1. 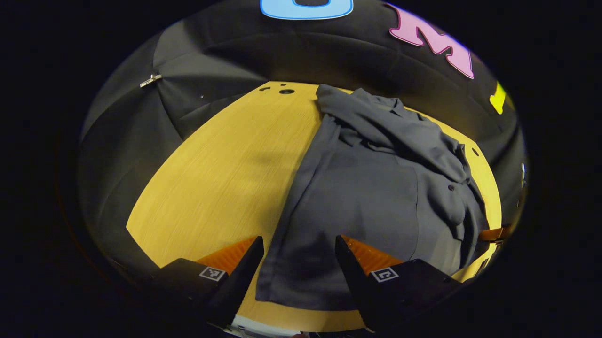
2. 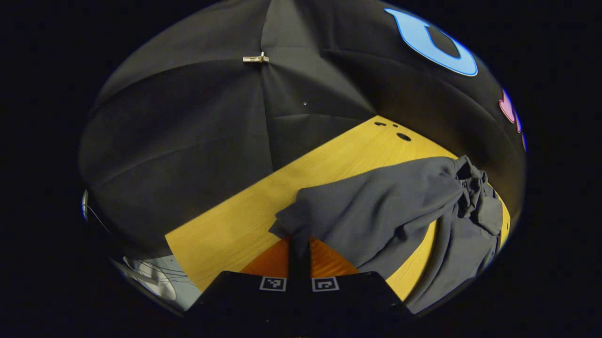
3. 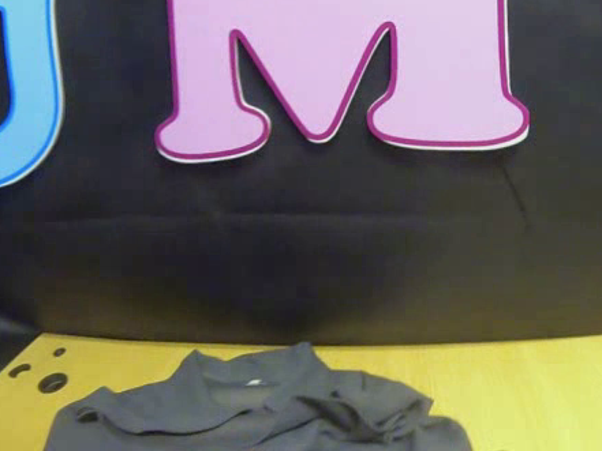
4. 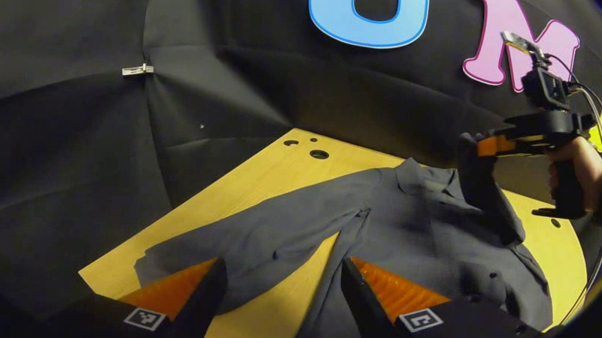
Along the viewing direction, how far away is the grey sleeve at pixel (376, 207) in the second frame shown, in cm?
I'd say 18.7 cm.
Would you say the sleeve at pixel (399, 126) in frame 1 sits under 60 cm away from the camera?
Yes.
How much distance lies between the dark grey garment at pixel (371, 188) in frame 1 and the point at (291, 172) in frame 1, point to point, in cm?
Best guess: 12.2 cm.
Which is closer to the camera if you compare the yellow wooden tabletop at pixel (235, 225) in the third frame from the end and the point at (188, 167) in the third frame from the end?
Looks like the yellow wooden tabletop at pixel (235, 225) in the third frame from the end.
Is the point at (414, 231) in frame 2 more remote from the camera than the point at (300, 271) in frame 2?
Yes.
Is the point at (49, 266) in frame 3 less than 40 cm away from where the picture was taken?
No.
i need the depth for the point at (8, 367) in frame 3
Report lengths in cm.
Depth: 61.5 cm.
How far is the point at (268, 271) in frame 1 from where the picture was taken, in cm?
I'd say 13.2 cm.
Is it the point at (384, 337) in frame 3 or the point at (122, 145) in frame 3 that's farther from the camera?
Looks like the point at (384, 337) in frame 3.
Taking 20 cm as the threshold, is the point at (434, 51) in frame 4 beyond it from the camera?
Yes.
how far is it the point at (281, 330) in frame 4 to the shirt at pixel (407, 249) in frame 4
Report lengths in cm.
They're about 25.4 cm apart.
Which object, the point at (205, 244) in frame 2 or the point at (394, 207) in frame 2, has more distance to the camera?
Looks like the point at (394, 207) in frame 2.
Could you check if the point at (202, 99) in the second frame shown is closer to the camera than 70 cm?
Yes.
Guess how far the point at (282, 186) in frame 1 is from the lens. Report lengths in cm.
It's about 21.1 cm away.
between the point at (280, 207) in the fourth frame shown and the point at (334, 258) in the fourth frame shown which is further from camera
The point at (280, 207) in the fourth frame shown is further.
